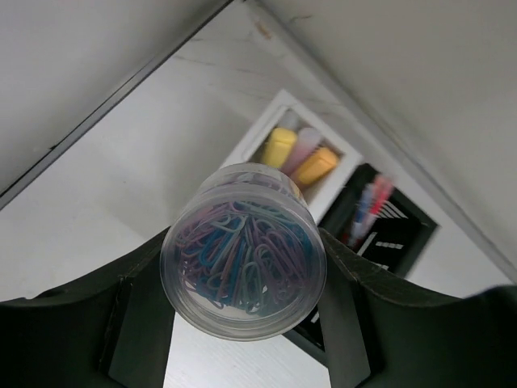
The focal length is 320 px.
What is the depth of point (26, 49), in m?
0.280
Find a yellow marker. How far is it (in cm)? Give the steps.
Location: (283, 139)
Edges: (267, 142), (289, 153)
Size in the image = sqrt((289 - 267)^2 + (153 - 142)^2) = 25 px
Real size: about 2.4 cm
Distance = focal length * real size / size in the image = 320 * 2.4 / 25 = 30.7 cm
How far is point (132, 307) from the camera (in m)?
0.088
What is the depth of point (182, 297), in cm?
11.9
